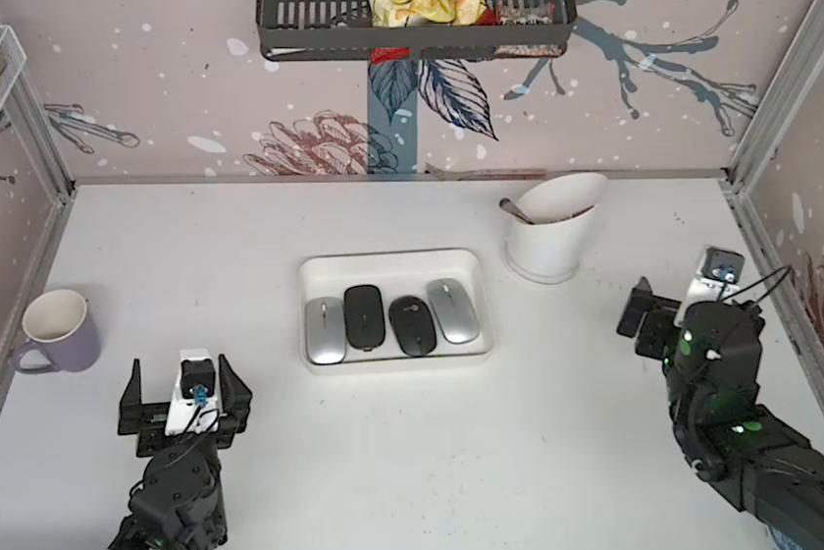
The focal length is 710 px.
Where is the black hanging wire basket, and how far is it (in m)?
(311, 8), 0.950 m
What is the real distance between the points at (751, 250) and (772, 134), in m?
0.199
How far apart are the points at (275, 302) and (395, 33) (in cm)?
43.2
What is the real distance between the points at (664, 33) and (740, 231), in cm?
34.9
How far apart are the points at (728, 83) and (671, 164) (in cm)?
16.3
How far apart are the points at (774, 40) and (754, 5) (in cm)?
8.5
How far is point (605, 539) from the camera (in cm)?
85.0
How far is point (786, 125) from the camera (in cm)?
115.1
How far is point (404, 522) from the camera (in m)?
0.860
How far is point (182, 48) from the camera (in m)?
1.088
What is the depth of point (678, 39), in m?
1.105
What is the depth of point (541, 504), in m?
0.873
